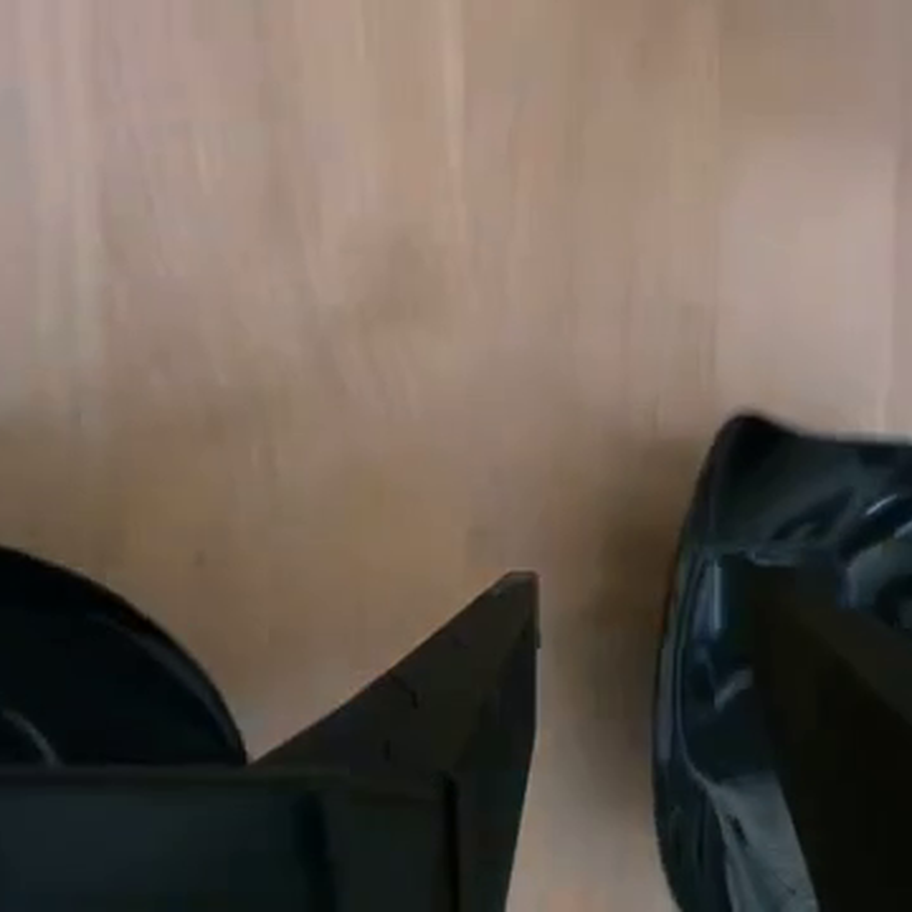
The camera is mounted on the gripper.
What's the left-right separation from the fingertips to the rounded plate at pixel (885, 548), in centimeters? 4.7 centimeters right
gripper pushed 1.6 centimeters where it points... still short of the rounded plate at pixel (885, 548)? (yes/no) yes
